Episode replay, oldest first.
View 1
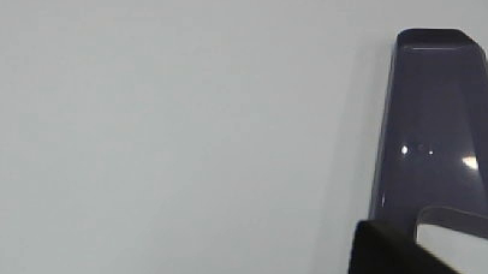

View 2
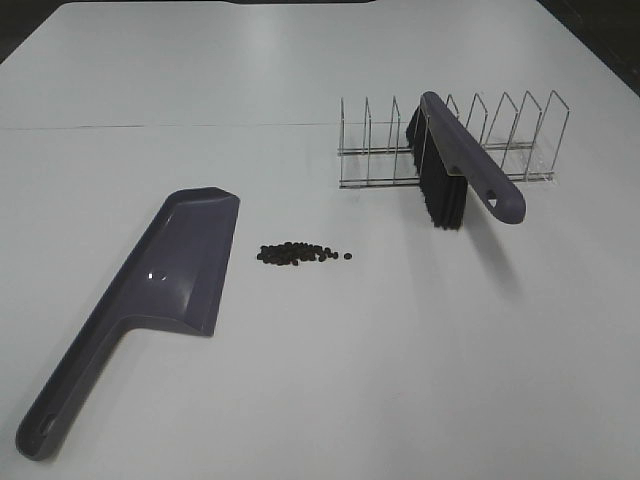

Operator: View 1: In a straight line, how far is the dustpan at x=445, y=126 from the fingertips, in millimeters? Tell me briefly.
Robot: Estimated at 396 mm.
